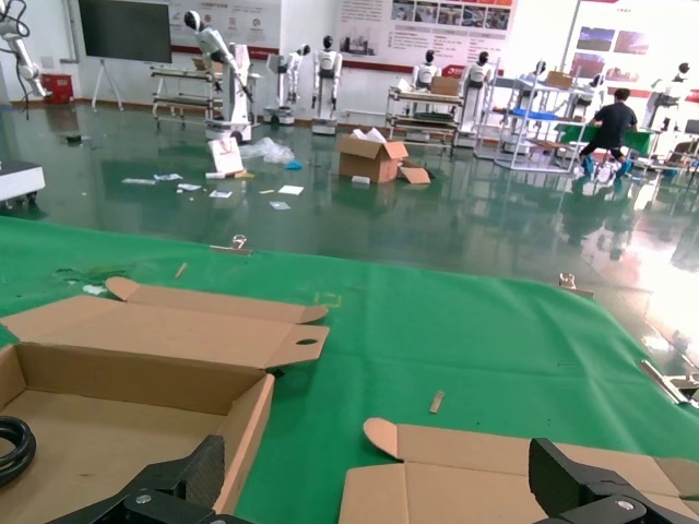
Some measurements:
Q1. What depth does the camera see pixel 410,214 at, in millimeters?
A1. Depth: 3654 millimeters.

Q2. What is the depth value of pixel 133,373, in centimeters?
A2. About 39.7 centimeters from the camera.

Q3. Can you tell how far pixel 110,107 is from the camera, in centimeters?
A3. 656.7 centimeters from the camera.

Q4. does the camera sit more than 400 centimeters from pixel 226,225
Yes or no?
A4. No.

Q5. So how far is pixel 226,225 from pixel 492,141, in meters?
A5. The distance is about 4.395 meters.

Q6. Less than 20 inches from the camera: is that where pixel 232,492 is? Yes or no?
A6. Yes.

